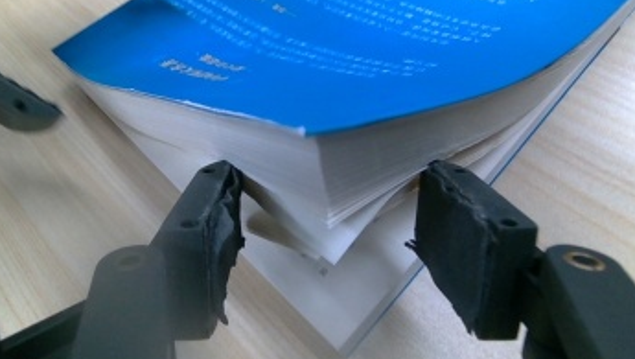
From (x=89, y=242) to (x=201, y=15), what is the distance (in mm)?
104

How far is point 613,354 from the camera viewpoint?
0.163 ft

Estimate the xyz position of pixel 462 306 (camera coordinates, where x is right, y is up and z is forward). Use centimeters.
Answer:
(2.9, -2.5, 8.2)

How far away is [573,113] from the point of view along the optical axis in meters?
0.172

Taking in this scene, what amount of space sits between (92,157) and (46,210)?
1.12 inches

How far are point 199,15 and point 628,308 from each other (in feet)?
0.551

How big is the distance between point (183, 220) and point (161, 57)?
0.097 m

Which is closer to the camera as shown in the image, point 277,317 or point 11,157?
point 277,317

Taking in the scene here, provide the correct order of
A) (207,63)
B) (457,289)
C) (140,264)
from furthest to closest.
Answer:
1. (207,63)
2. (457,289)
3. (140,264)

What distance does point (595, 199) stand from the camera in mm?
154

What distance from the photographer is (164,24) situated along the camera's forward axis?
0.165m

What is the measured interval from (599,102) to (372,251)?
4.64 inches

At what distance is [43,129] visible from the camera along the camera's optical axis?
12.4 centimetres

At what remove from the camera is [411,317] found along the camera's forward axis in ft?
0.448

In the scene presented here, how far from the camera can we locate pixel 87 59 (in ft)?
0.508

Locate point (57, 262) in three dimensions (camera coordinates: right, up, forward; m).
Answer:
(-0.100, -0.032, 0.149)

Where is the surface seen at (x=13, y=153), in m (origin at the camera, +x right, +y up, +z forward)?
(-0.138, 0.012, 0.173)

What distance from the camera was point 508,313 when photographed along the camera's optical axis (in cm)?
7.5

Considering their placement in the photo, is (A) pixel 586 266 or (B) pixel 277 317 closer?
(A) pixel 586 266

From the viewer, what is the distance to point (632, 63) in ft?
0.599

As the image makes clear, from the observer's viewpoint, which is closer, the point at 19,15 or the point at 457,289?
the point at 457,289

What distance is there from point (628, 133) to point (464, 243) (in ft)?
0.436

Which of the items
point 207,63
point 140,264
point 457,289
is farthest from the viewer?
point 207,63
